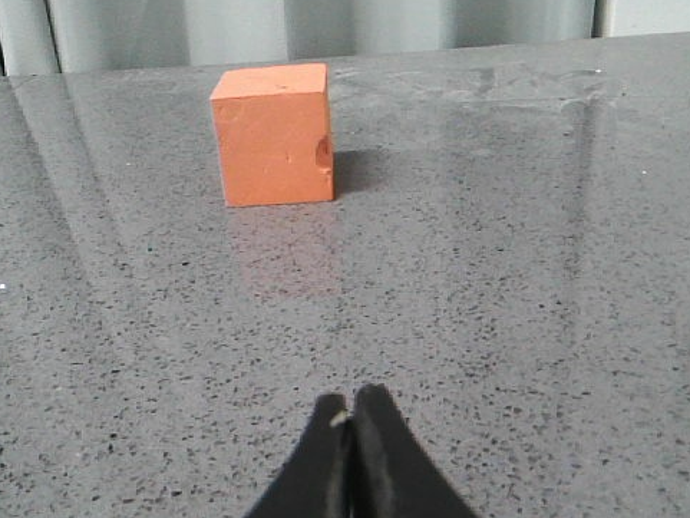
Depth ordering question: pixel (x=557, y=411) in front of pixel (x=581, y=149) relative to the camera?
[A] No [B] Yes
=> B
Is pixel (x=59, y=468) nearer the camera than pixel (x=431, y=132) is?
[A] Yes [B] No
=> A
Quick one: depth of pixel (x=588, y=195)?
[A] 1521 mm [B] 184 mm [C] 752 mm [D] 372 mm
=> D
How far is pixel (x=274, y=53) from me, looking through this camera?
[A] 696 mm [B] 400 mm
=> A
distance from camera to pixel (x=115, y=234)?
[A] 588 mm [B] 233 mm [C] 370 mm [D] 146 mm
=> C
Measure how far pixel (x=274, y=53) and pixel (x=581, y=149) are from each other.
[A] 183 mm [B] 366 mm [C] 733 mm [D] 92 mm
=> B
